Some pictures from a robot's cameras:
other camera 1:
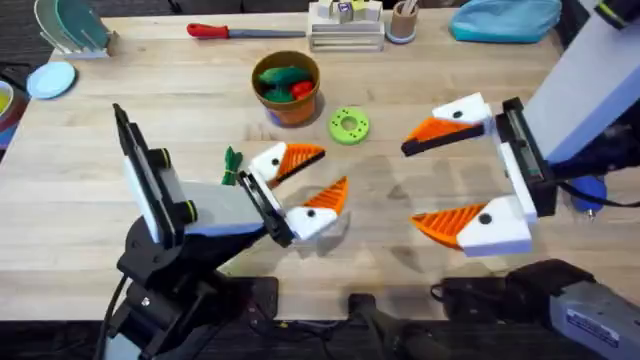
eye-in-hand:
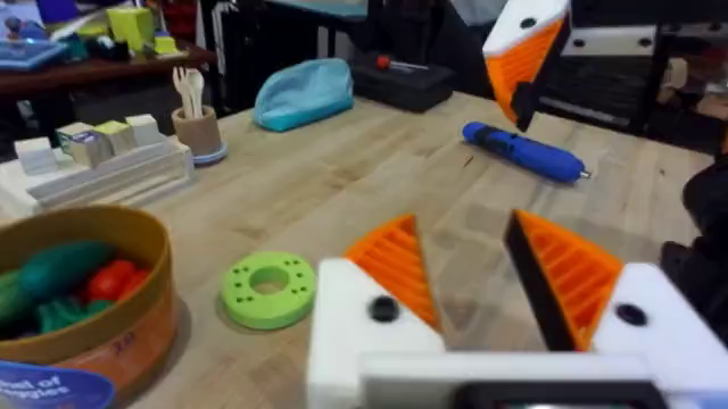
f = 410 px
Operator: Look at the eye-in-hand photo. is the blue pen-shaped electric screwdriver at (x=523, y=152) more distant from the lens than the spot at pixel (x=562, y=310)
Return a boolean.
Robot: True
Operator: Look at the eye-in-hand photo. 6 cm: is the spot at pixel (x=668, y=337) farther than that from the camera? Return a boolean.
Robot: True
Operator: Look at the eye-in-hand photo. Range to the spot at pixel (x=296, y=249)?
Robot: Roughly 45.8 cm
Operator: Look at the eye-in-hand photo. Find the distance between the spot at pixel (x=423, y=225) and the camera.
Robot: Roughly 51.4 cm
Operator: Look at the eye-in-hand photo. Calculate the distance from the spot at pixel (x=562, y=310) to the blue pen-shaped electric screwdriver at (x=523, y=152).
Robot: Roughly 57.0 cm
